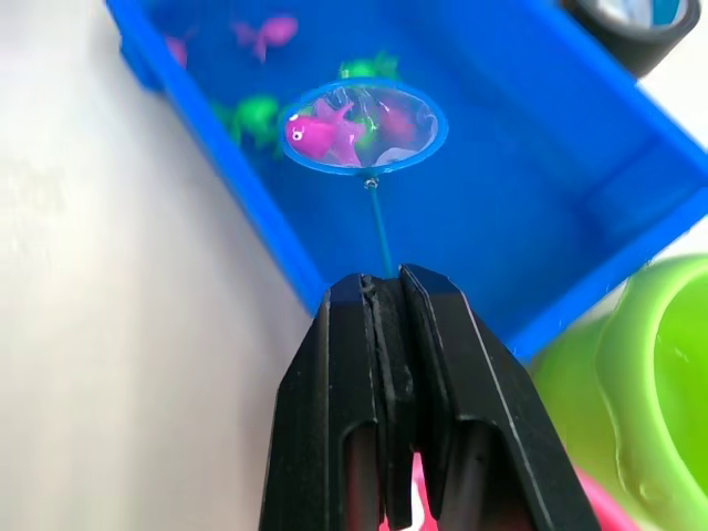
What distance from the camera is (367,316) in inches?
2.75

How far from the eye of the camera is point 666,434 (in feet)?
0.466

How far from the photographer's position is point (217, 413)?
21.3 centimetres

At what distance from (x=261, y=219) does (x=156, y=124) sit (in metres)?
0.143

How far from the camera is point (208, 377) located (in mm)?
219

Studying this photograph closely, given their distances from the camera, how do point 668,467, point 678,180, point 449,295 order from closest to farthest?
point 449,295 → point 668,467 → point 678,180

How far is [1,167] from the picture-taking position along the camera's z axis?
251 mm

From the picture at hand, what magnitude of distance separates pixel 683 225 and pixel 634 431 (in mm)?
85

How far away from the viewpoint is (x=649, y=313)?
6.23 inches

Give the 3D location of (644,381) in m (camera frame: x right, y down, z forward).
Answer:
(0.100, 0.041, 0.148)

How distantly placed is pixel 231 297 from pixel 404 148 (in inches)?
4.69

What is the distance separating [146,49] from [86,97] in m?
0.093

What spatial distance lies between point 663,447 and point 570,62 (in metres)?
0.178

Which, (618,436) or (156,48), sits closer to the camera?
(618,436)

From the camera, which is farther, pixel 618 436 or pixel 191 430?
pixel 191 430

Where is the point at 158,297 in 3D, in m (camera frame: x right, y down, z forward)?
(-0.105, 0.019, 0.232)

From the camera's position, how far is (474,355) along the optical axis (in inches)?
2.43

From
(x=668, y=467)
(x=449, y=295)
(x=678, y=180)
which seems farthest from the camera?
(x=678, y=180)

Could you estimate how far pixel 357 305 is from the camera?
0.234 ft

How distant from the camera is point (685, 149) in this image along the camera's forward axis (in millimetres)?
187

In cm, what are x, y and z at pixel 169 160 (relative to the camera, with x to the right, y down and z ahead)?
(-11.1, -6.0, 25.8)

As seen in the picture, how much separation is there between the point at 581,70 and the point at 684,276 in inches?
4.47
